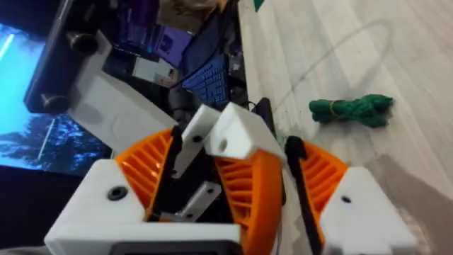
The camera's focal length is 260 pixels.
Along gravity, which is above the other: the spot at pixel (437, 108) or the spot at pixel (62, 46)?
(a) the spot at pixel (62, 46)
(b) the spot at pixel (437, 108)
a

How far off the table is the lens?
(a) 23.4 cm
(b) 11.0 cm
a

